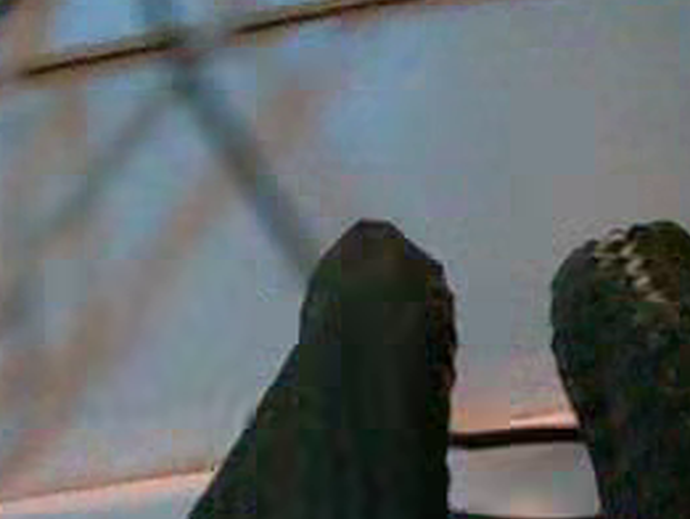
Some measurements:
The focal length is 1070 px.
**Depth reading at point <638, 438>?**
about 0.077 meters

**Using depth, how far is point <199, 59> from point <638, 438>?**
about 0.308 meters

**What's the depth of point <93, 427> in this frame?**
about 0.411 meters

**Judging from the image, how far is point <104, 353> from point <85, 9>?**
about 0.124 meters

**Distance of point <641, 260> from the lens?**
about 0.091 meters

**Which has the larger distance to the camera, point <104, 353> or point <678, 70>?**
point <104, 353>

